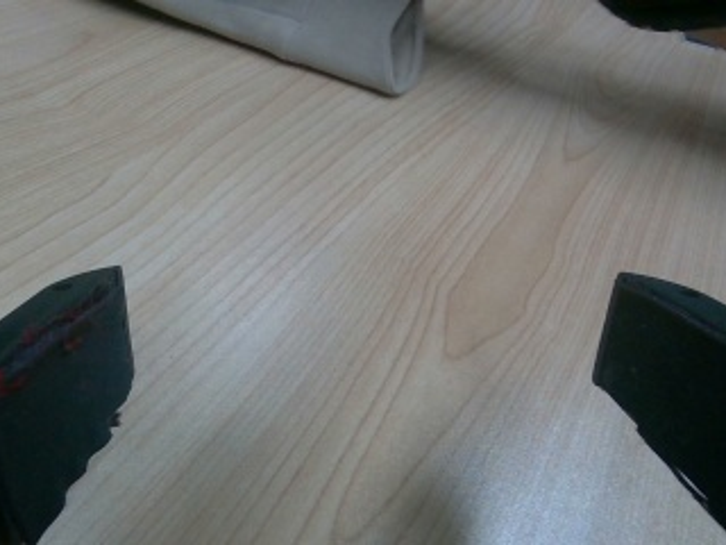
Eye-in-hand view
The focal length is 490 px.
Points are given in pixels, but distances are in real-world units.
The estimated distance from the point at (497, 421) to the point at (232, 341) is 74 millimeters.
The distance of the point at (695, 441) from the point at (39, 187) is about 186 millimeters.
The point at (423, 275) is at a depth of 163 millimeters.
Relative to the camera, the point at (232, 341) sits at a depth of 133 millimeters.
